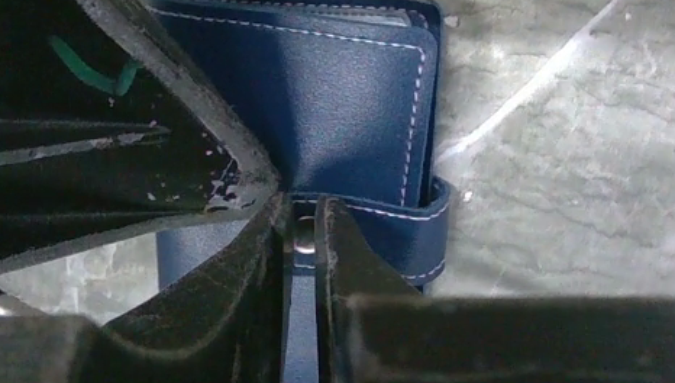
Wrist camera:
- What is the direct line distance between the dark blue card holder seen at (326, 100) and the point at (554, 109)?
A) 5.3 cm B) 3.3 cm
- A
- Estimate depth: the dark blue card holder seen at (326, 100).
A) 14.6 cm B) 23.6 cm
- A
- which of the point at (38, 260) and the point at (554, 109) does the camera see from farther away
A) the point at (38, 260) B) the point at (554, 109)
- B
- How much distance separates the camera from the point at (341, 154)?
A) 21.3 cm B) 14.9 cm
- B
- How far does the camera sit from the point at (352, 155)?
A) 14.9 cm B) 39.0 cm C) 24.1 cm D) 9.2 cm
- A
- Between the point at (38, 260) and the point at (472, 6), what's the distance?
A) 5.7 cm B) 20.2 cm C) 10.8 cm
- C
- how far away is the point at (472, 6) from the camera in this shot
A) 8.4 cm B) 14.3 cm
- B
